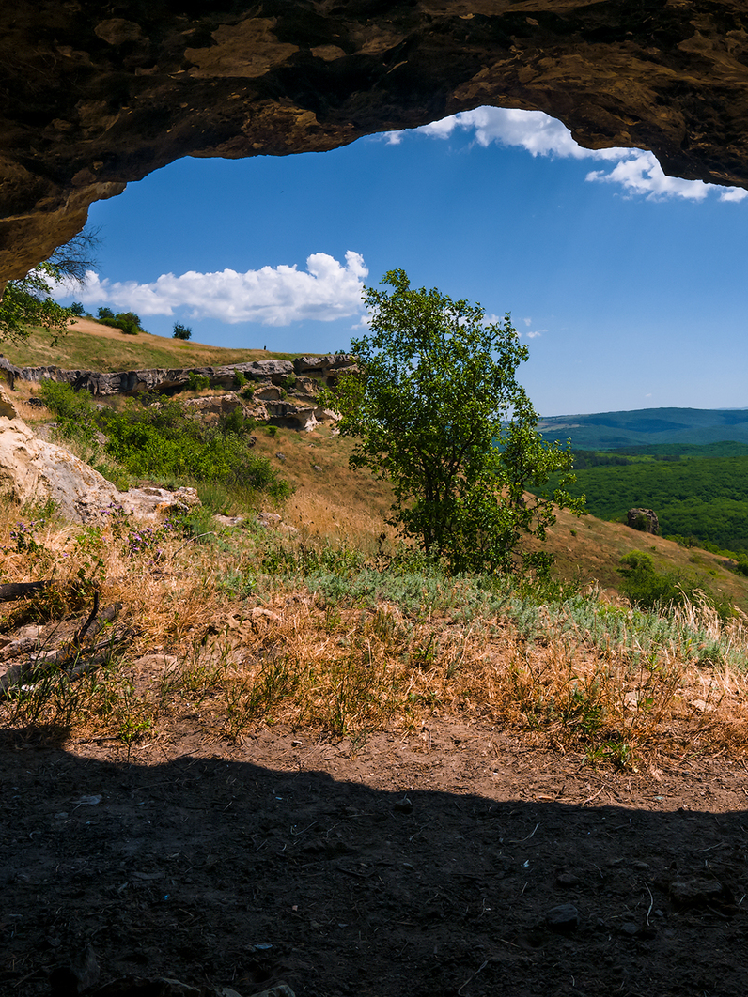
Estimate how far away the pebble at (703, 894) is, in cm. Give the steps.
Edge pixels: (669, 892), (730, 892)
Actual span ≈ 25.0 cm
Span in pixels = 730 − 669 = 61 px
Focal length ≈ 680 px
Depth = focal length × actual span ÷ span in pixels = 680 × 25.0 ÷ 61 = 278.7 cm
